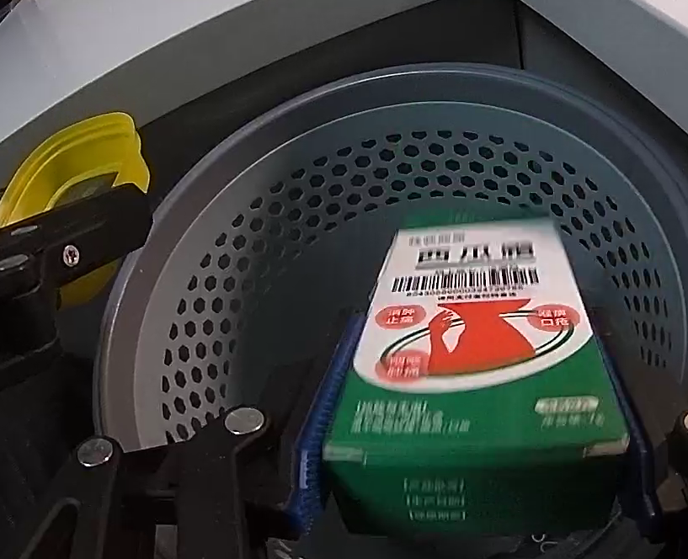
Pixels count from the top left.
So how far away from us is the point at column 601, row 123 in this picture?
7.4 in.
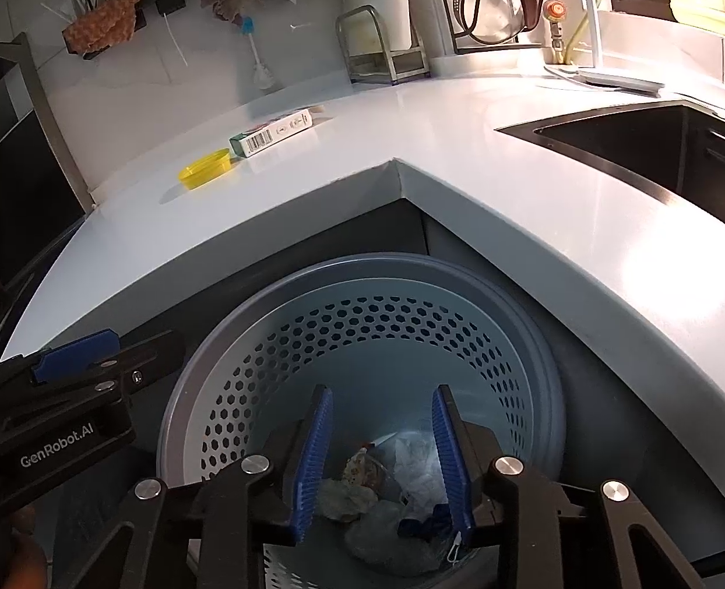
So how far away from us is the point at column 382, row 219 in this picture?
12.0 in.
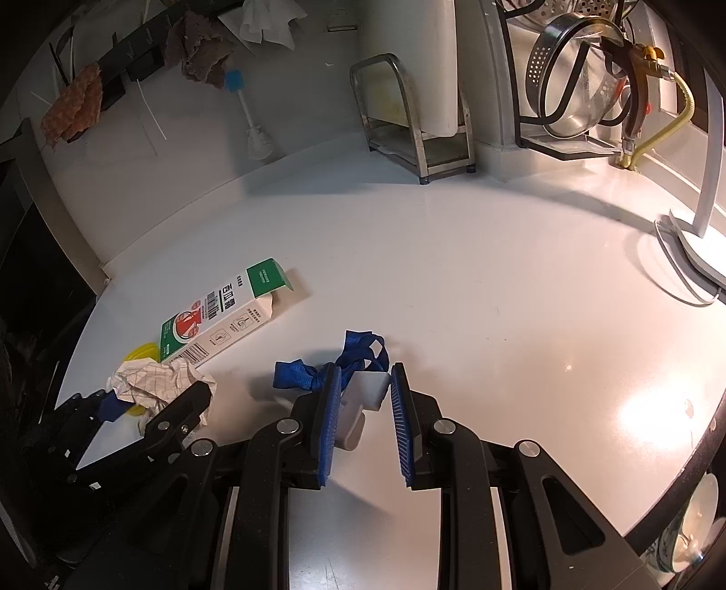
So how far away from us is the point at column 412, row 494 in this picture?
4.3 in.
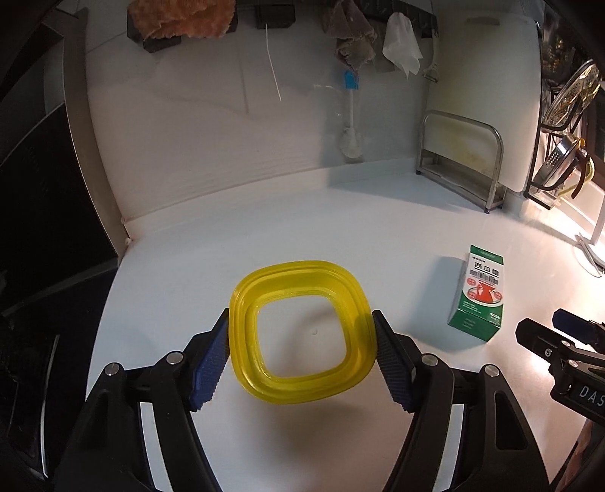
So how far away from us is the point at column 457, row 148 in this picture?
14.4 in.
